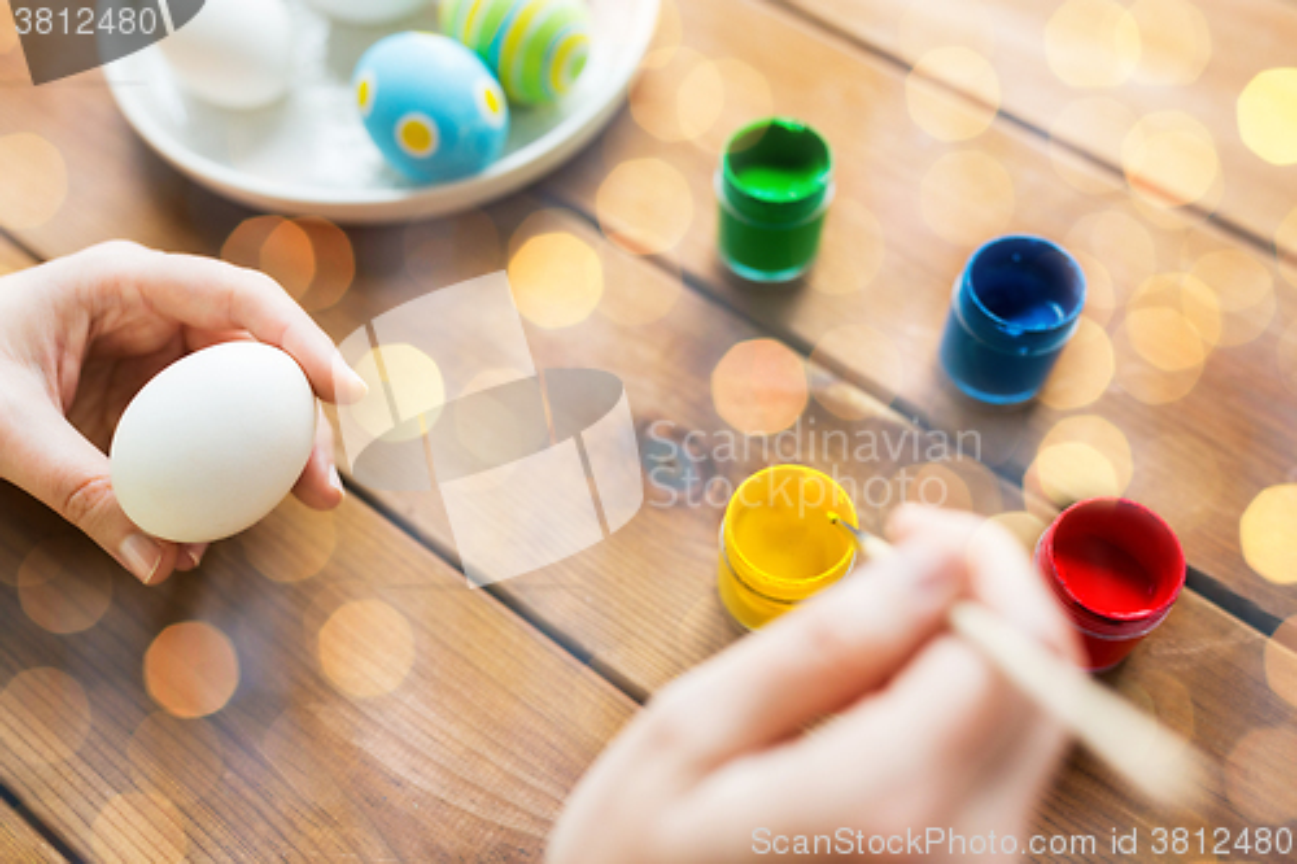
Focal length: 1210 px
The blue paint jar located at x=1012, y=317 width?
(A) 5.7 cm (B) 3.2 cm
(B) 3.2 cm
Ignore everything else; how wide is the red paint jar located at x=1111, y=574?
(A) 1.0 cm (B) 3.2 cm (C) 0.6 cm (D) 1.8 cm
(B) 3.2 cm
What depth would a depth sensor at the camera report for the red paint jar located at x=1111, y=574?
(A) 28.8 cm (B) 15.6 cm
(A) 28.8 cm
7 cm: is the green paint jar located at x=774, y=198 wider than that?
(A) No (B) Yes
(A) No
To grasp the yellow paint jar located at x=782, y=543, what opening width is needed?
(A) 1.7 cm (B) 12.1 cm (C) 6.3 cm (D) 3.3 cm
(D) 3.3 cm
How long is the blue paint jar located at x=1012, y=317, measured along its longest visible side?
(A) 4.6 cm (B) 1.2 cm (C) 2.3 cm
(A) 4.6 cm
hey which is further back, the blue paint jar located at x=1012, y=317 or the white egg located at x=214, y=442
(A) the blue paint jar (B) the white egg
(A) the blue paint jar
